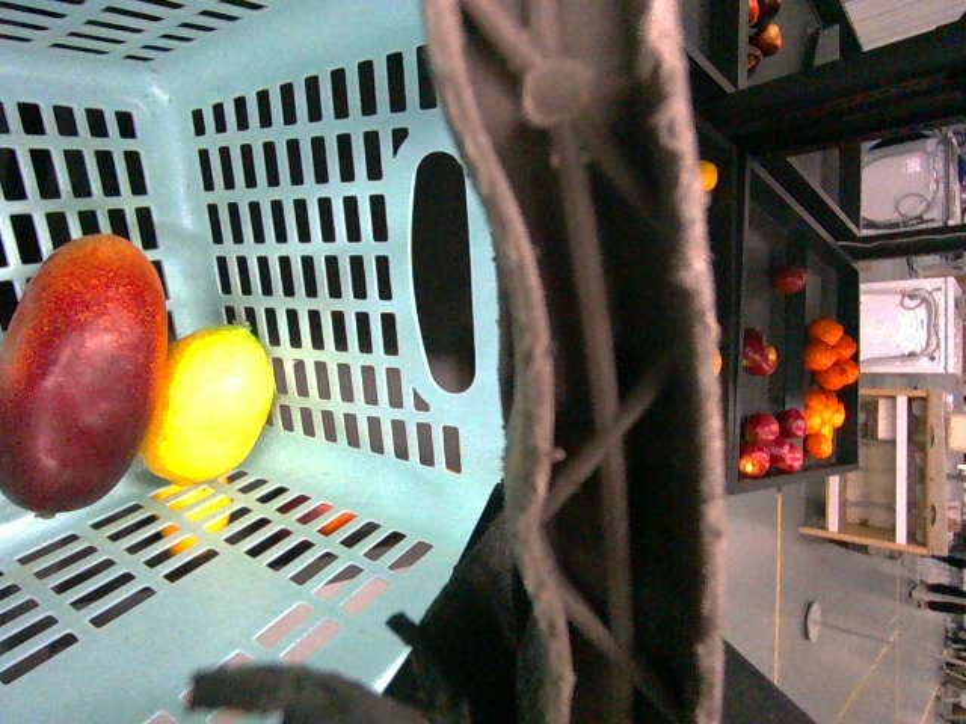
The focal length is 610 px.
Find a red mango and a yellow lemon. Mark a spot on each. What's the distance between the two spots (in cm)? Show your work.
Red mango: at (76, 370), depth ≈ 21.8 cm
Yellow lemon: at (213, 398), depth ≈ 28.8 cm
Difference in the image plane ≈ 2.4 cm
Depth difference = 28.8 - 21.8 = 7.0 cm
Distance = √(difference in the image plane² + depth difference²) = √(2.4² + 7.0²) = 7.4 cm
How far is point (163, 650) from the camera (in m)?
0.21
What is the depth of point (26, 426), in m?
0.21
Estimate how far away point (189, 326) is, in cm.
31.3
